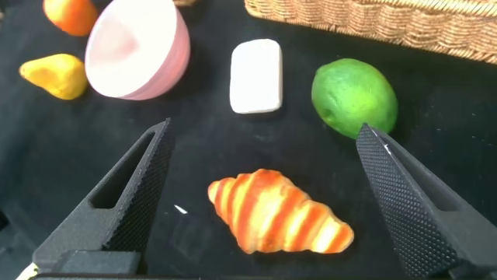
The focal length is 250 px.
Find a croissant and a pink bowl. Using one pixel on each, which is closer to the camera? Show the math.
Croissant: pixel (276, 221), depth ≈ 23.1 cm
Pink bowl: pixel (137, 55), depth ≈ 37.6 cm
Compare the depths: 23.1 < 37.6
Closer: croissant
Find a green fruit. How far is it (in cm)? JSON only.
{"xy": [354, 100], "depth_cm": 20.7}
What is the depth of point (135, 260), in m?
0.062
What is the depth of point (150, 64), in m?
0.371
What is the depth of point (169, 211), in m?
0.327
